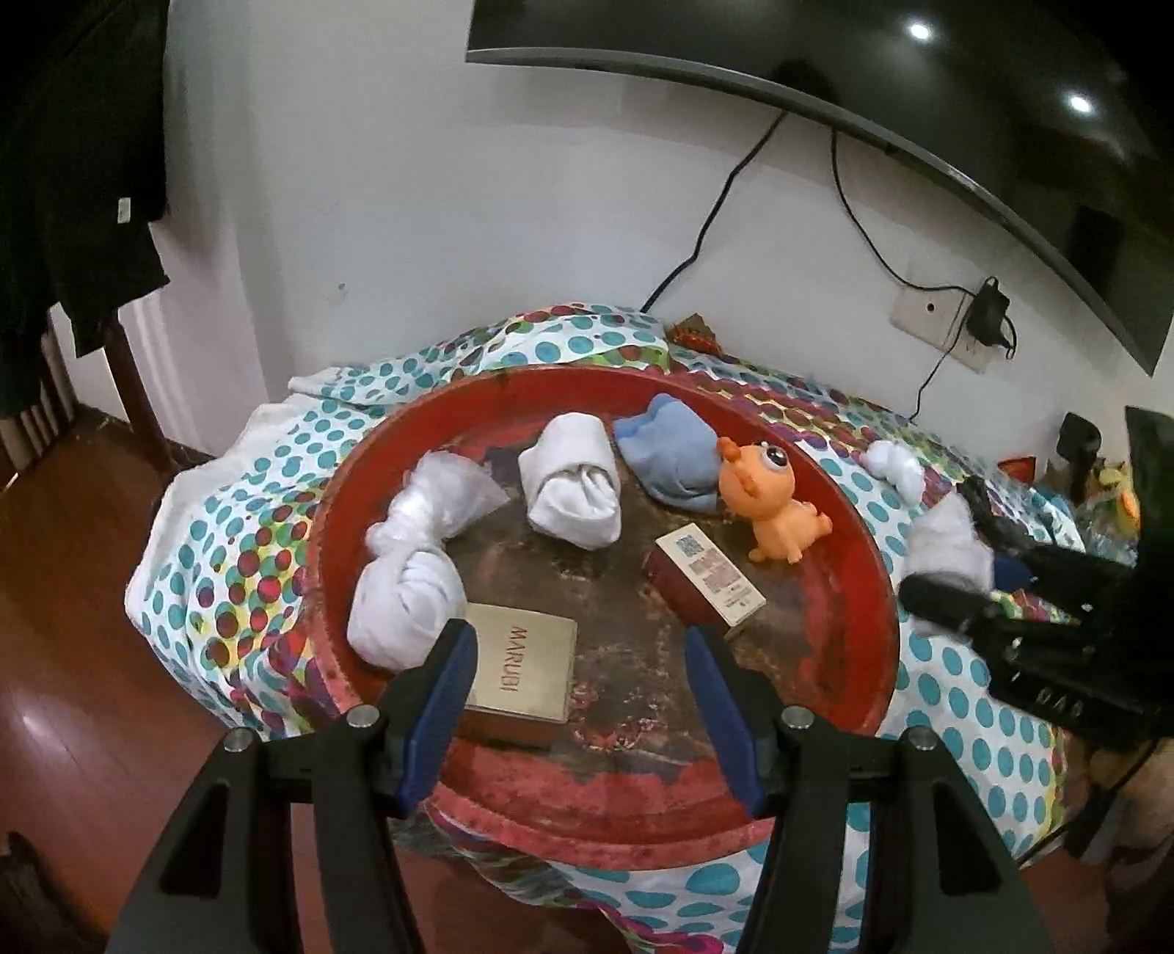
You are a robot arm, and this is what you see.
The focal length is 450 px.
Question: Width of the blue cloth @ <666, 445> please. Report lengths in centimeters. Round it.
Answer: Roughly 6 centimetres.

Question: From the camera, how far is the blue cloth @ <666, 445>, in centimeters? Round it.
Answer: 29 centimetres.

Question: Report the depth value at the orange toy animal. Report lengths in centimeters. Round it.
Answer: Looks like 23 centimetres.

